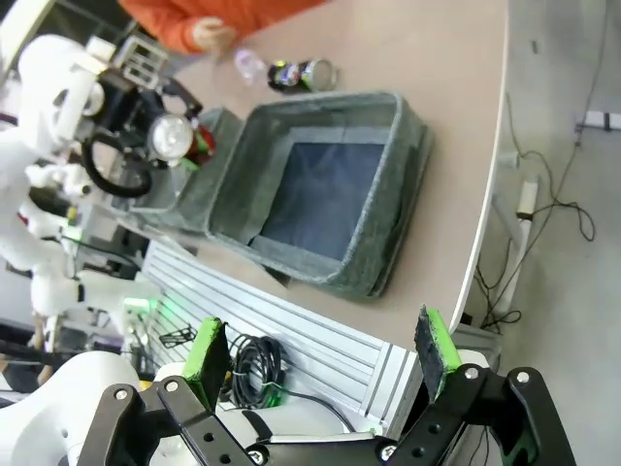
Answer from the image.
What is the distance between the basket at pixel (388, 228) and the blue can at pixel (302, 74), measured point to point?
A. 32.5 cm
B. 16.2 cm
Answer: A. 32.5 cm
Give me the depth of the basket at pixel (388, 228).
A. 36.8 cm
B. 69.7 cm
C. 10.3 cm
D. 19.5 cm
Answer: A. 36.8 cm
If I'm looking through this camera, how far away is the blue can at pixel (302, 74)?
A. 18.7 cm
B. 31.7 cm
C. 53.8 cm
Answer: C. 53.8 cm
